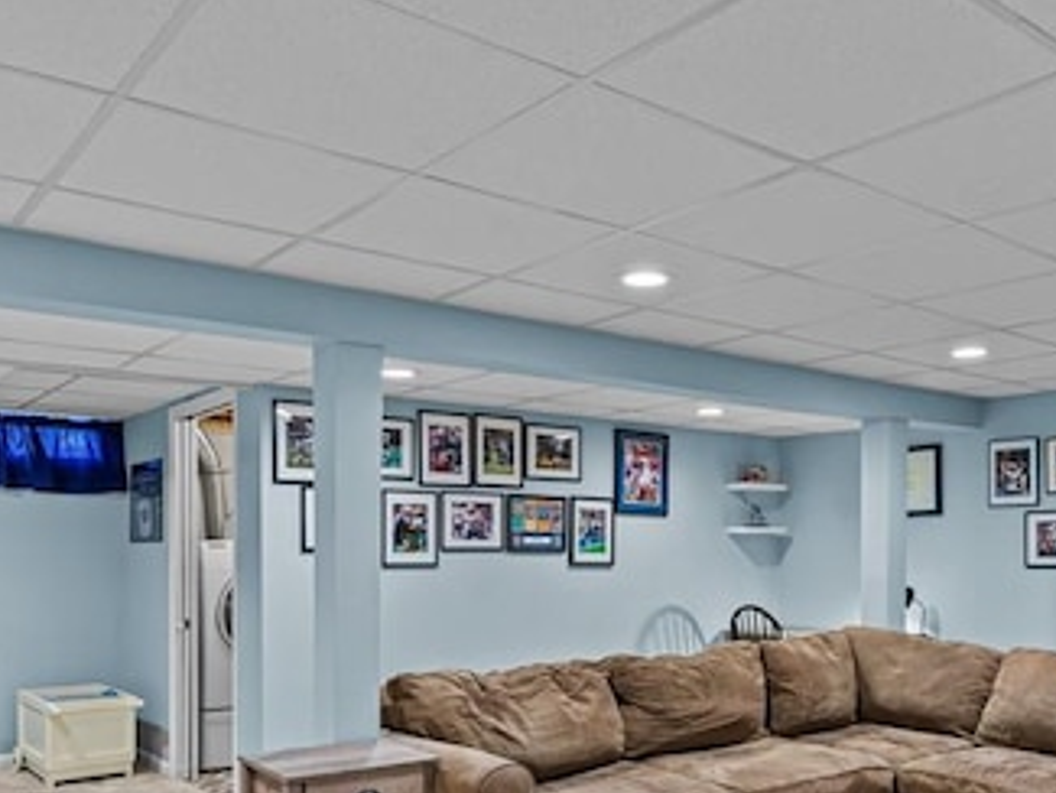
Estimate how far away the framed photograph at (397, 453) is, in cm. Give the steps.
Opposite edges: (397, 417), (397, 482)
Actual size ≈ 36.2 cm
Size in pixels = 482 - 417 = 65 px
Focal length ≈ 1100 px
Distance from the camera = focal length × actual size / size in pixels = 1100 × 36.2 / 65 = 612.6 cm
